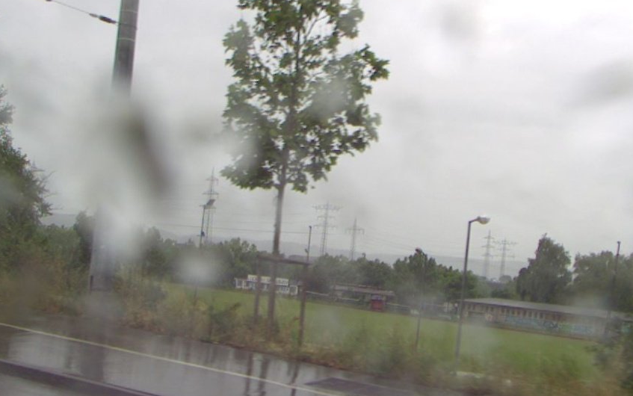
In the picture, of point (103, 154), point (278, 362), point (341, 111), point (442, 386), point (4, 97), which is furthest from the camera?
point (4, 97)

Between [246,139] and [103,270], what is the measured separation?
180 inches

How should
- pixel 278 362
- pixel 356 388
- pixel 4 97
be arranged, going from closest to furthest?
pixel 356 388, pixel 278 362, pixel 4 97

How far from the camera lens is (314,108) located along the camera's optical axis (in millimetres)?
12290

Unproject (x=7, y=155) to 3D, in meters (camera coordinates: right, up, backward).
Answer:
(-10.79, 1.44, -25.60)

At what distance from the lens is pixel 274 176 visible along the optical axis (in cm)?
1406

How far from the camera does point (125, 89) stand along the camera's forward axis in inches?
592

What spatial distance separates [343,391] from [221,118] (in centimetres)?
589

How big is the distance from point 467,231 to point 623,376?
11.3 meters

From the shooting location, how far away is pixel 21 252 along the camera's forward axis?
16.5 metres

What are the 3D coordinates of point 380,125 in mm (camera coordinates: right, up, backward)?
(1071, 1142, -12641)

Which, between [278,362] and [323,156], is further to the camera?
[323,156]

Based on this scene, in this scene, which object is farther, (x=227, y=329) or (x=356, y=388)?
(x=227, y=329)

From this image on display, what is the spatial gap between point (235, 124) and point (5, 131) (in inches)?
711

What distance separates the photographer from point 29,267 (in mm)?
16676

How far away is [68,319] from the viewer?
546 inches

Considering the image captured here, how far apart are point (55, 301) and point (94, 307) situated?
794 millimetres

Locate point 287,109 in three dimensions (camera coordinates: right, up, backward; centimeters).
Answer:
(-58, 162, -1442)

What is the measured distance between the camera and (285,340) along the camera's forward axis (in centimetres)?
1339

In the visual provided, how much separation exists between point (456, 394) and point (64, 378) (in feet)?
17.6

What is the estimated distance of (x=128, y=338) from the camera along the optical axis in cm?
1349

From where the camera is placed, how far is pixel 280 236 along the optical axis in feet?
43.7

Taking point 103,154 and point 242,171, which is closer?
point 242,171
